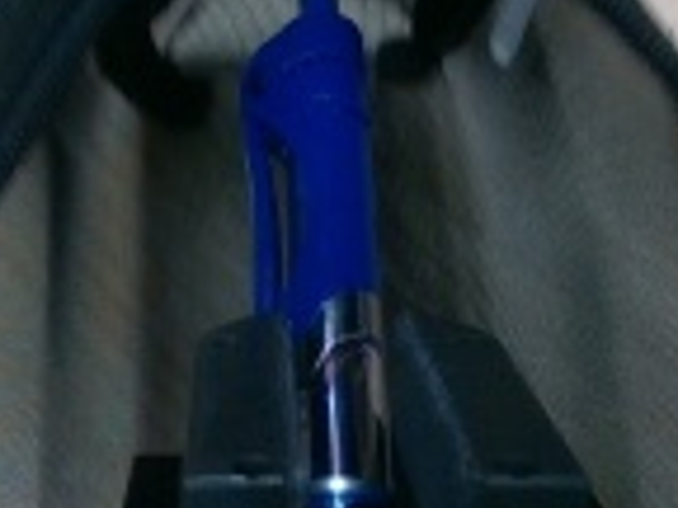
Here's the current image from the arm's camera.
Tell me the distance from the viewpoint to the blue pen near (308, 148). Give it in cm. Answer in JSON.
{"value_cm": 12.6}

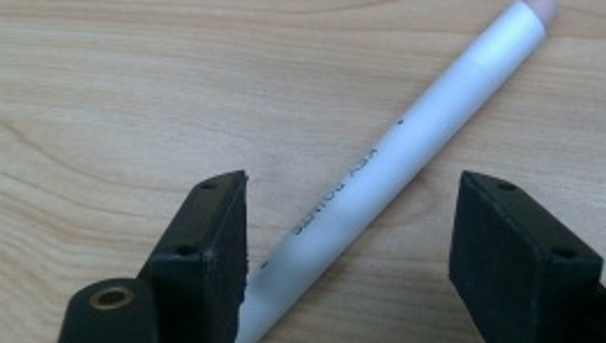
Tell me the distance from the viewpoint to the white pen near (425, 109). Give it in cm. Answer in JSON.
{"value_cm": 12.2}

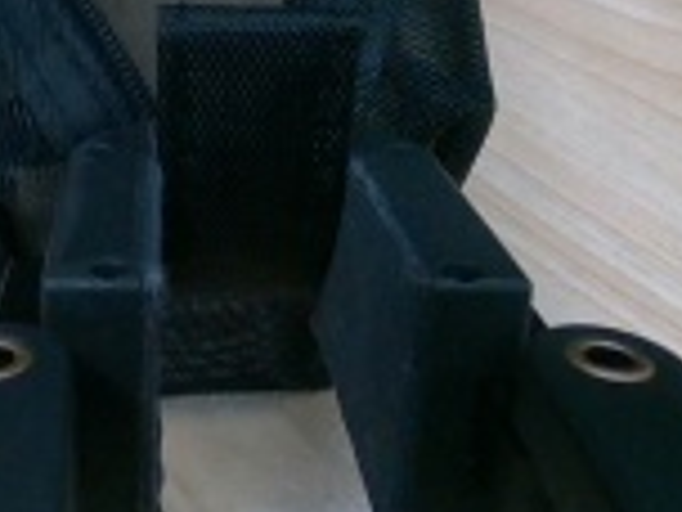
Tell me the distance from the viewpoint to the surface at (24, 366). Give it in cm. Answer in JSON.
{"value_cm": 6.8}

